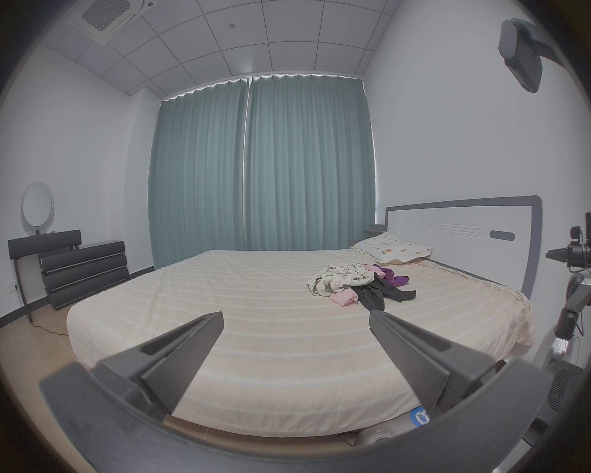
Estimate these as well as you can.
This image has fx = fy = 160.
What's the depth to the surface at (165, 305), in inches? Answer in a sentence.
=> The range from the camera to the surface at (165, 305) is 19.8 in.
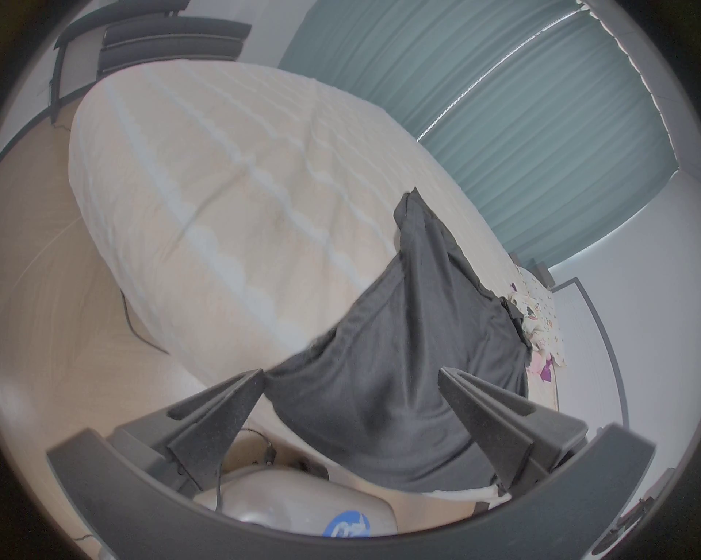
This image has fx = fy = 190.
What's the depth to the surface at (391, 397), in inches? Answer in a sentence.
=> The range from the camera to the surface at (391, 397) is 4.8 in.
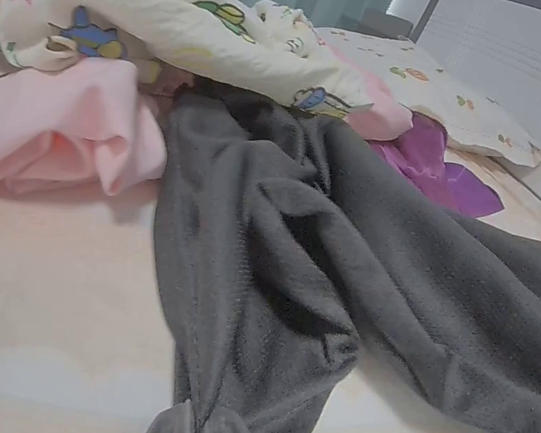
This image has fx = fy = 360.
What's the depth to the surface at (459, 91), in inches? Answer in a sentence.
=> The range from the camera to the surface at (459, 91) is 27.6 in.
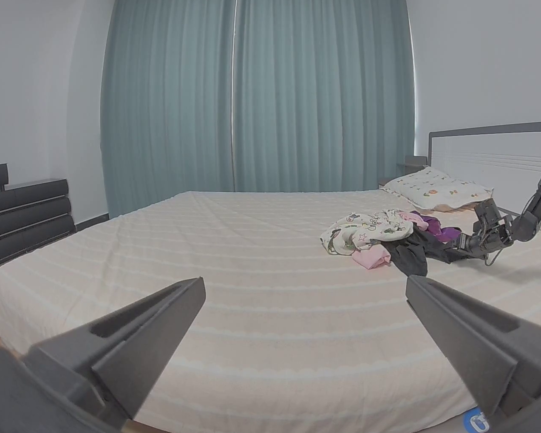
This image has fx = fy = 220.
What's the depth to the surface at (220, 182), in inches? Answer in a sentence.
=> The range from the camera to the surface at (220, 182) is 81.2 in.
